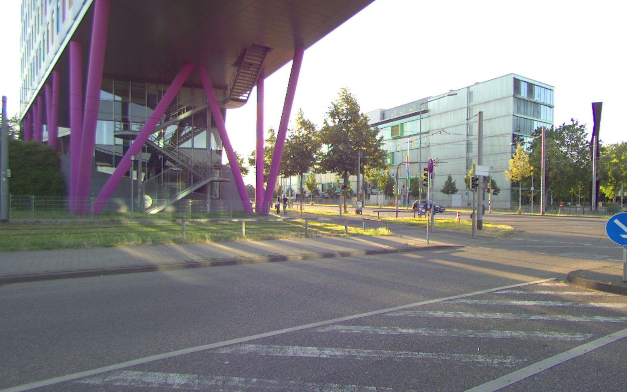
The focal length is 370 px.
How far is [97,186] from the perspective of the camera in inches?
1264

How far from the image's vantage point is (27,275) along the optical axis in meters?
7.35

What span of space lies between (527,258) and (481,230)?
31.0 ft

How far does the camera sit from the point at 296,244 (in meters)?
12.0

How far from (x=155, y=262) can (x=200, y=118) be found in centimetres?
2919

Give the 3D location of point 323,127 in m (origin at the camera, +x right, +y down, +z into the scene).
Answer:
(1.09, -7.33, 40.91)

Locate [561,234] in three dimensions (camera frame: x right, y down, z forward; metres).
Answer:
(11.91, 1.79, 17.12)

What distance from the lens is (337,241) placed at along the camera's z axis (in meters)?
13.0

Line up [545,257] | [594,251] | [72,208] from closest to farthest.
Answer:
[545,257], [594,251], [72,208]

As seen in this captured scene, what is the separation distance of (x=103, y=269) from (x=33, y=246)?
12.5 feet

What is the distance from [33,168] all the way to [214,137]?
14721 millimetres

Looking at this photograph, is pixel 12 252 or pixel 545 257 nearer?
pixel 12 252

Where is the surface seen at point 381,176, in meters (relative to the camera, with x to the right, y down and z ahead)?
(10.97, -3.03, 58.57)

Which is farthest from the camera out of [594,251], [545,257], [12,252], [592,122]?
[592,122]

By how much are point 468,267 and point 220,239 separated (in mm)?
7967

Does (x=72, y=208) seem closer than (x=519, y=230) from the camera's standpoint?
No

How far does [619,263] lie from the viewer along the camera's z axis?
833 cm

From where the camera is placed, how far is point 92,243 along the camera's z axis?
10993mm

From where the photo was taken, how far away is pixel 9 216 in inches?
737

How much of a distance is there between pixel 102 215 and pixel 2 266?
16.7 metres

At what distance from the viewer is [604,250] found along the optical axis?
11.5 m

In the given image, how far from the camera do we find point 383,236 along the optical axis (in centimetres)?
1523

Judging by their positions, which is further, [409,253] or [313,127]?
[313,127]
